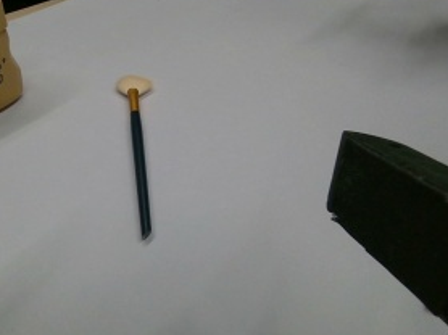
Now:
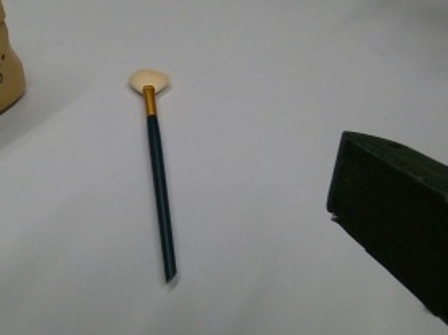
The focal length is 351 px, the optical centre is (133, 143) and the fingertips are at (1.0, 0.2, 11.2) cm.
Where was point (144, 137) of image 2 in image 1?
[128, 133]
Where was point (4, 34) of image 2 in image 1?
[5, 41]
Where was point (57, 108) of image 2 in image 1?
[50, 108]
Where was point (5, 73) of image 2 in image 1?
[5, 74]
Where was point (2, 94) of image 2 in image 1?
[1, 93]
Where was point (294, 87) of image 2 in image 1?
[266, 93]
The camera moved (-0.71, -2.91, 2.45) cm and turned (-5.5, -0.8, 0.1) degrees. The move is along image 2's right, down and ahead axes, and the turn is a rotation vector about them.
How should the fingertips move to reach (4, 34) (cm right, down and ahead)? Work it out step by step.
Match in image 1: (5, 41)
Lens distortion: small
With the camera's turn undone = (5, 41) rotated by (5.5, 0.8, -0.1) degrees = (6, 4)
Parallax in y = 4 - 34 = -30 px
Pixels from centre = 4 - 143 = -139 px
Depth = (focal length × move down - pixels from centre × move ahead) / parallax = (351 × (-2.91) - (-139) × 2.45) / (-30) = (-1021.41 - (-340.55)) / (-30) = -680.86 / (-30) = 22.7 cm
Right of the camera = (x - centre x) × depth / focal length = (4 - 133) × 22.7 / 351 = -8.3 cm
Down from the camera = (y - centre y) × depth / focal length = (34 - 143) × 22.7 / 351 = -7.0 cm
Offset = (right, down, depth) - fingertips = (-8.3, -7.0, 22.7) - (1.0, 0.2, 11.2) = (-9.3, -7.2, 11.5) cm
Is that point where the fingertips would close? no
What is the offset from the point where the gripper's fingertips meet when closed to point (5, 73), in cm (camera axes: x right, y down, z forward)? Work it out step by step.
Match in image 1: (5, 74)
Lens distortion: small
With the camera's turn undone = (5, 74) rotated by (5.5, 0.8, -0.1) degrees = (7, 39)
Parallax in y = 39 - 73 = -34 px
Pixels from centre = 39 - 143 = -104 px
Depth = (focal length × move down - pixels from centre × move ahead) / parallax = (351 × (-2.91) - (-104) × 2.45) / (-34) = (-1021.41 - (-254.8)) / (-34) = -766.61 / (-34) = 22.5 cm
Right of the camera = (x - centre x) × depth / focal length = (5 - 133) × 22.5 / 351 = -8.2 cm
Down from the camera = (y - centre y) × depth / focal length = (73 - 143) × 22.5 / 351 = -4.5 cm
Offset = (right, down, depth) - fingertips = (-8.2, -4.5, 22.5) - (1.0, 0.2, 11.2) = (-9.2, -4.7, 11.3) cm
Is that point where the fingertips would close? no
